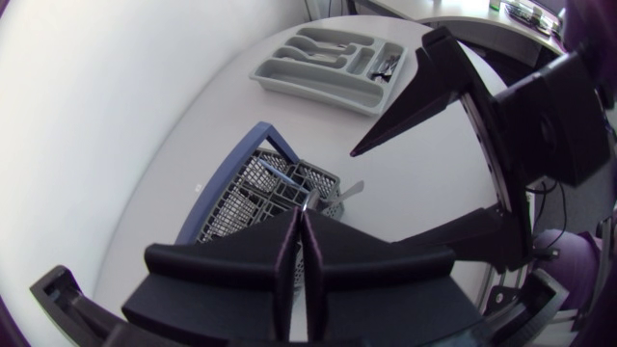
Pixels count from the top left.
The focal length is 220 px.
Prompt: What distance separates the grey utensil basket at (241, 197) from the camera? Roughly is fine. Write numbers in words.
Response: twenty-nine centimetres

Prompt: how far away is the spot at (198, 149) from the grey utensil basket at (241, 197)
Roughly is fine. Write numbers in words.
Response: thirty-three centimetres

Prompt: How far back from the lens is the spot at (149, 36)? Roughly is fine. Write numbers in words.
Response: forty-seven centimetres

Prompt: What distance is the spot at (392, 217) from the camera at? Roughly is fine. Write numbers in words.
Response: thirty-three centimetres

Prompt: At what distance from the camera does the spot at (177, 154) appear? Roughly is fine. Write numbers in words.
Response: fifty-six centimetres

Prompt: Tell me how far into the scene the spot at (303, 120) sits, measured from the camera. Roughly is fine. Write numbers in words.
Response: forty-nine centimetres

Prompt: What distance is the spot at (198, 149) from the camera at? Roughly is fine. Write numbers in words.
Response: fifty-five centimetres

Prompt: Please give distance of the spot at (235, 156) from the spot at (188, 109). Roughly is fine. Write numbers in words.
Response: fifty-nine centimetres

